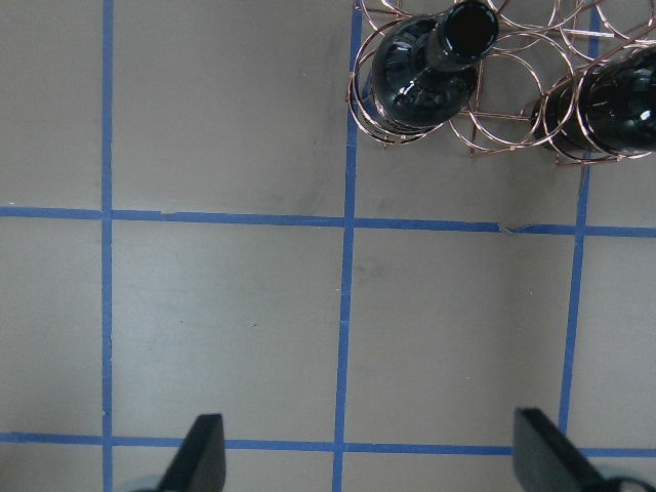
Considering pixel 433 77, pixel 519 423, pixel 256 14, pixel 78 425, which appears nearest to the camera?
pixel 519 423

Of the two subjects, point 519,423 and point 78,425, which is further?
point 78,425

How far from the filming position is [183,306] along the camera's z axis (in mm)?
487

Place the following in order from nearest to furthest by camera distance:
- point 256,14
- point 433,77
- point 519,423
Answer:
point 519,423, point 433,77, point 256,14

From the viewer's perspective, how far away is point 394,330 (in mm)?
492

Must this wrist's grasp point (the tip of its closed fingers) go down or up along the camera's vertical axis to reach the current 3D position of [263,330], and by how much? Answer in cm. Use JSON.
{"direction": "down", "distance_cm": 3.1}

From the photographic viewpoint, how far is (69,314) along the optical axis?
0.485 metres

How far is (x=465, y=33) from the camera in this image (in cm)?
22.2

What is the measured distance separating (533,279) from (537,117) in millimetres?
162

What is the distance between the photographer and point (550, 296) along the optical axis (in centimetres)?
49.1

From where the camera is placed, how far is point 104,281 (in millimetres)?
483

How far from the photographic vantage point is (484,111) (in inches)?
18.60

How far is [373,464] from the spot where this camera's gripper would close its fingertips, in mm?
390

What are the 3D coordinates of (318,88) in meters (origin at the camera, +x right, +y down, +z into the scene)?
(-0.016, -0.153, 0.468)

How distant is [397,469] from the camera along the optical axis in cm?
50.6

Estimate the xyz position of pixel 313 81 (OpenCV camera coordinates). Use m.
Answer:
(-0.021, -0.159, 0.467)

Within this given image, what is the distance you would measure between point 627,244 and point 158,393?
51.1 cm

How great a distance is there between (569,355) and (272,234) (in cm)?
33.6

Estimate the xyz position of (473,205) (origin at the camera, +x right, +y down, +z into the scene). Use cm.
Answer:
(14.1, -3.8, 48.1)

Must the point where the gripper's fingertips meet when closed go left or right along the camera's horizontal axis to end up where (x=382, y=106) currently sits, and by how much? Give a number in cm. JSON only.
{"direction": "right", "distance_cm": 2.3}

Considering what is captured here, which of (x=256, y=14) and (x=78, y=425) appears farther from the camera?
(x=78, y=425)

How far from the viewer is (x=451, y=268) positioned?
19.18 inches

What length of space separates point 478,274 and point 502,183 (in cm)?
9.5

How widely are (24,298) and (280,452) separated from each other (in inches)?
12.17

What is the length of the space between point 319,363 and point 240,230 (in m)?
0.161

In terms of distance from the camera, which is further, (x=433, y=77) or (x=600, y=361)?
(x=600, y=361)

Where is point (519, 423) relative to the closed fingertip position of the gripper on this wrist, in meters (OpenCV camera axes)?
(0.045, -0.006, -0.018)
